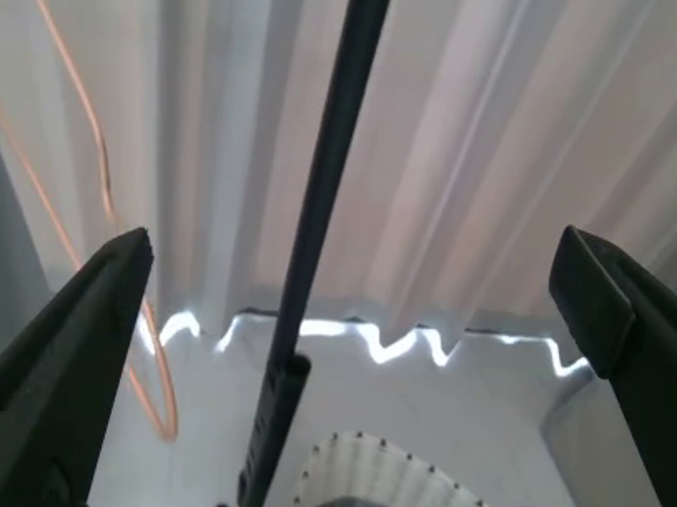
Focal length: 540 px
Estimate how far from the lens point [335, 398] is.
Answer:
1320 mm.
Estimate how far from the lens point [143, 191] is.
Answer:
1154 mm.
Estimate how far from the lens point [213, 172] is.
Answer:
1082 mm.
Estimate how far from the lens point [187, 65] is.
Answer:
971 mm.
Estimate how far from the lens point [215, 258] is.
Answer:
1200 mm.
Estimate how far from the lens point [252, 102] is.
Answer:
968 mm.
